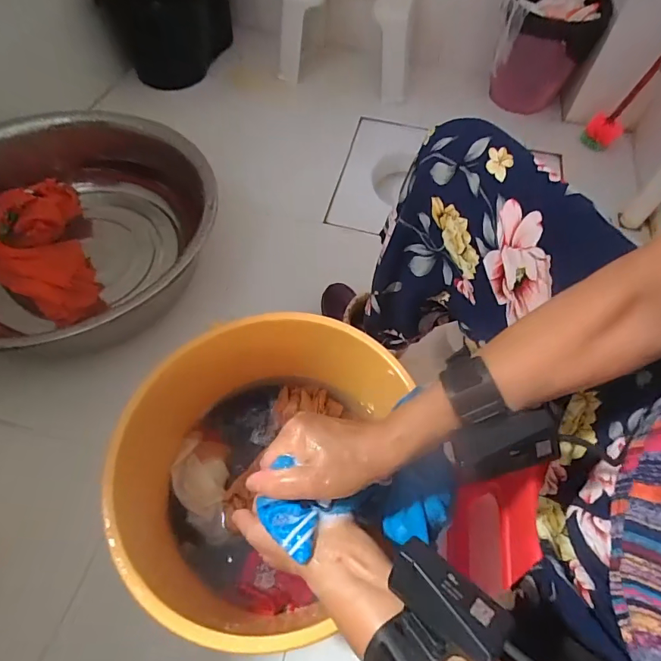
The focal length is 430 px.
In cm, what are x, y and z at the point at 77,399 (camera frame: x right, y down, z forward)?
(-45.0, 12.1, 78.8)

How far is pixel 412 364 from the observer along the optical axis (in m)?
0.82

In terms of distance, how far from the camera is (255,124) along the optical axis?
1.60 metres

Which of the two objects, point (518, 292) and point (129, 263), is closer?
point (518, 292)

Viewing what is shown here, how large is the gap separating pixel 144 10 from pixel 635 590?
151.8 cm

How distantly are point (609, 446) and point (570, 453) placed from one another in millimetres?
33

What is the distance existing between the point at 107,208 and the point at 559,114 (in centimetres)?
129.5

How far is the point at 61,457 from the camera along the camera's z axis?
29.85 inches

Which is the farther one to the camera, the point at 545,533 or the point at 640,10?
the point at 640,10

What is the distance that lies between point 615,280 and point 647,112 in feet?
3.72

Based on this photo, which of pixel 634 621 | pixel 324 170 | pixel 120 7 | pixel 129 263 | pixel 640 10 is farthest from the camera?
pixel 324 170

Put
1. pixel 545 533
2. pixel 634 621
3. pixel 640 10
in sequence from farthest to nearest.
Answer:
pixel 640 10
pixel 545 533
pixel 634 621

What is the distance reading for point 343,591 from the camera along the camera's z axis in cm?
30.7

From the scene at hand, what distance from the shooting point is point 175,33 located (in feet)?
4.07

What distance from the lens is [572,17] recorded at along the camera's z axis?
1050mm

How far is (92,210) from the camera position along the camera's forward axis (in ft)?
3.14

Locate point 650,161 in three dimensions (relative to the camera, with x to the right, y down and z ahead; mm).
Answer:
(840, -447, 1103)

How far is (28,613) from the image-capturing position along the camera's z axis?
64.2 centimetres

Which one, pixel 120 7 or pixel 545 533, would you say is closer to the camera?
pixel 545 533

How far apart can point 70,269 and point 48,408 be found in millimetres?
254

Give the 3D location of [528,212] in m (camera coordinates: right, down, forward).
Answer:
(0.189, -0.113, 0.403)

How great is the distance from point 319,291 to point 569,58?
0.92 m

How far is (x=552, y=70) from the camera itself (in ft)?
3.76
